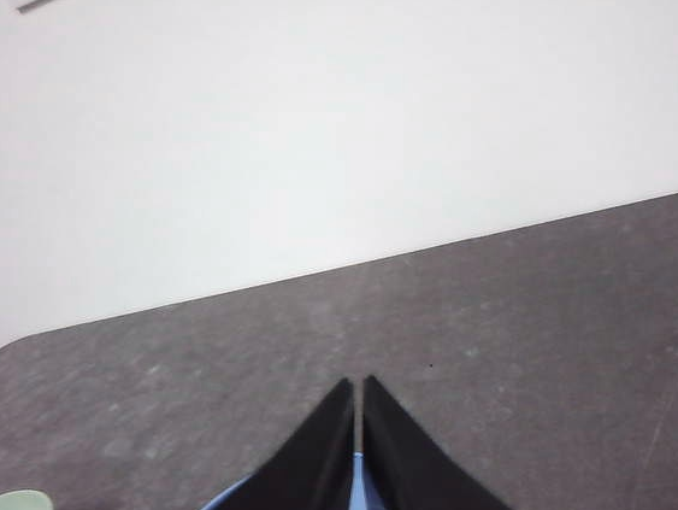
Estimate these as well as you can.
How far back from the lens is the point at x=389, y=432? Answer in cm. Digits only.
9.3

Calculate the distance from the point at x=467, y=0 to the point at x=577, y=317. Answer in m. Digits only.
0.389

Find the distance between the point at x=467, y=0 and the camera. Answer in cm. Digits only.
64.4

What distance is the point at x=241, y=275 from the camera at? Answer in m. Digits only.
0.849

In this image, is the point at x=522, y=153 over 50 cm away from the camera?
yes

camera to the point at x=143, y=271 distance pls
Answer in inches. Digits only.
34.6

